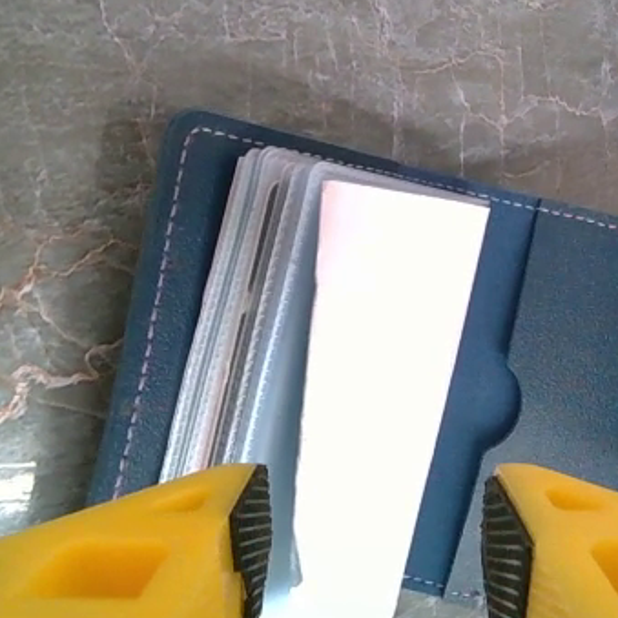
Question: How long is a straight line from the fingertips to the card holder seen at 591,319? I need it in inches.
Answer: About 4.0 inches from the card holder seen at 591,319.

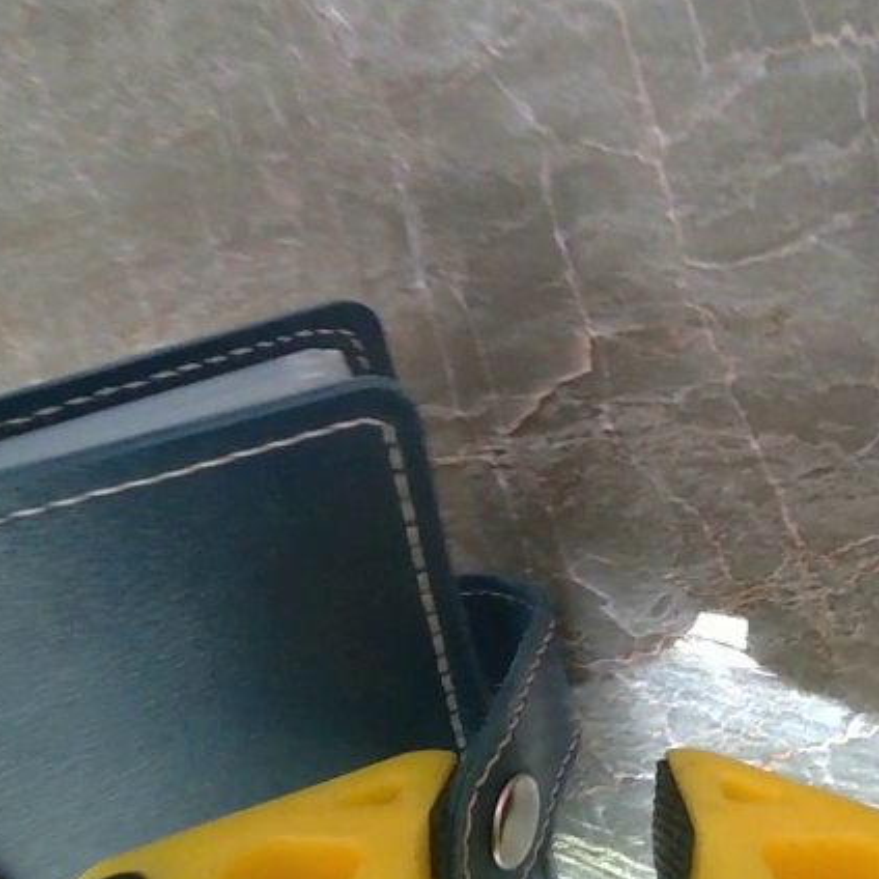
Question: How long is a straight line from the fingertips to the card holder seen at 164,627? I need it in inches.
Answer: About 1.8 inches from the card holder seen at 164,627.

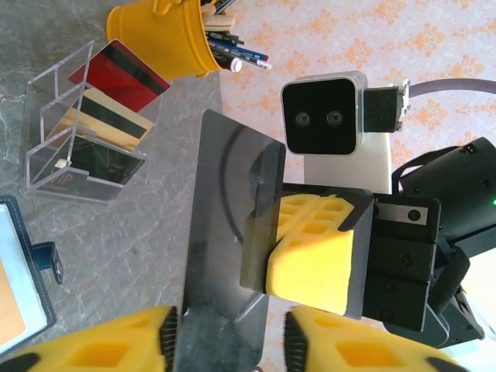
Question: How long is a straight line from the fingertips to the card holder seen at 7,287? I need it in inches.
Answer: About 7.6 inches from the card holder seen at 7,287.

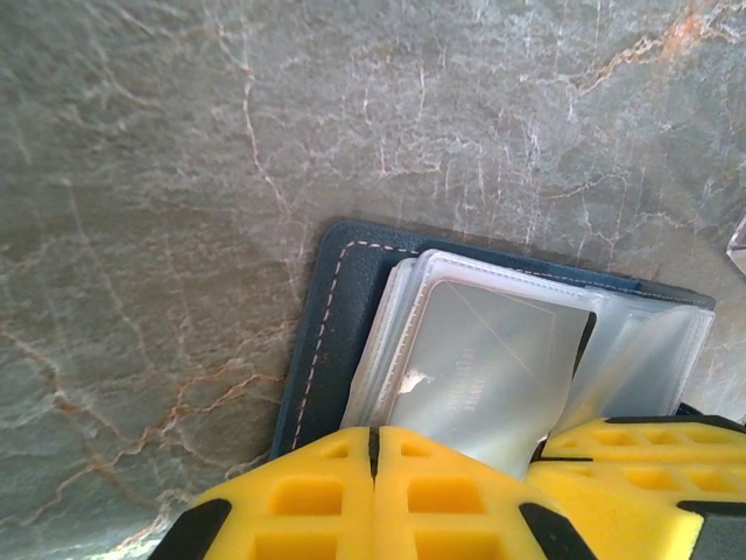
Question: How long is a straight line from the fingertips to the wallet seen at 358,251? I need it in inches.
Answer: About 1.6 inches from the wallet seen at 358,251.

